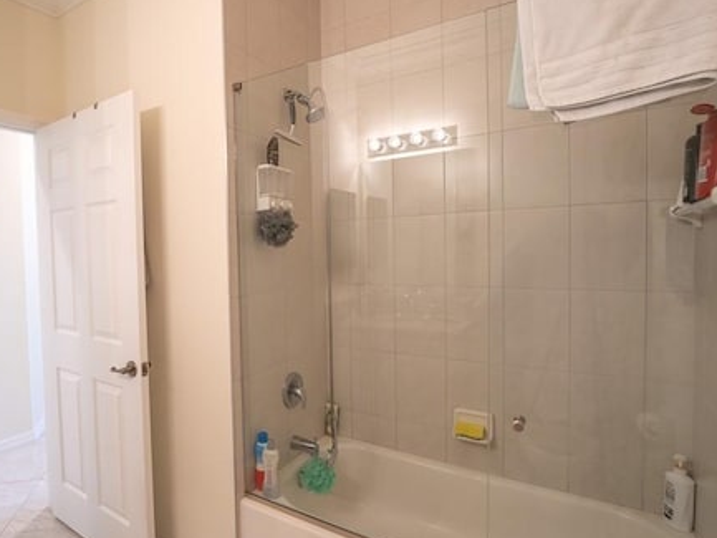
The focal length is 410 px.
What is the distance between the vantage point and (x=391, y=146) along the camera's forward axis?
1.86 meters

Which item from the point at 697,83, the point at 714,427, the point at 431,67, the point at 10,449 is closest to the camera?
the point at 697,83

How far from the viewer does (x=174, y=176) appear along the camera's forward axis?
60.8 inches

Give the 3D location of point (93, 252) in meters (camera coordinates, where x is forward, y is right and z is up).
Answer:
(1.57, -1.13, 0.07)

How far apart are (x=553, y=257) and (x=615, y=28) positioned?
83 centimetres

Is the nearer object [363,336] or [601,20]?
[601,20]

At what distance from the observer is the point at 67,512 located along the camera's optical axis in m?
1.77

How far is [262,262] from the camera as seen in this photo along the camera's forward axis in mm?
1654

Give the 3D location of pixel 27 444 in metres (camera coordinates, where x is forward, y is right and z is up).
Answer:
(2.59, -2.38, -1.26)

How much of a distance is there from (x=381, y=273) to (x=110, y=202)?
1214 millimetres

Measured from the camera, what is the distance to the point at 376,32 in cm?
194

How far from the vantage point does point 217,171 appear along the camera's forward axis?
4.80 ft

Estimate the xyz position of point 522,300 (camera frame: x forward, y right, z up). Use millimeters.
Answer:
(1739, 619, -121)

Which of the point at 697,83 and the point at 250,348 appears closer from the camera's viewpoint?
the point at 697,83

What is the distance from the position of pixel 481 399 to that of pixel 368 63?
4.94ft

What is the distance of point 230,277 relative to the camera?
148 centimetres

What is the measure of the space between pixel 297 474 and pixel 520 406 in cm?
96

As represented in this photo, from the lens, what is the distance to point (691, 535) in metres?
1.50

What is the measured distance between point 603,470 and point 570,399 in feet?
0.87

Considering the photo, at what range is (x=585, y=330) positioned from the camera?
1.69 meters

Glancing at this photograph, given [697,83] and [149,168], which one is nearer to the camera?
[697,83]

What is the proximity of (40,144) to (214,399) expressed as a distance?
147cm

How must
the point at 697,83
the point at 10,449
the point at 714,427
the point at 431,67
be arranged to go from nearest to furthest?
1. the point at 697,83
2. the point at 714,427
3. the point at 431,67
4. the point at 10,449
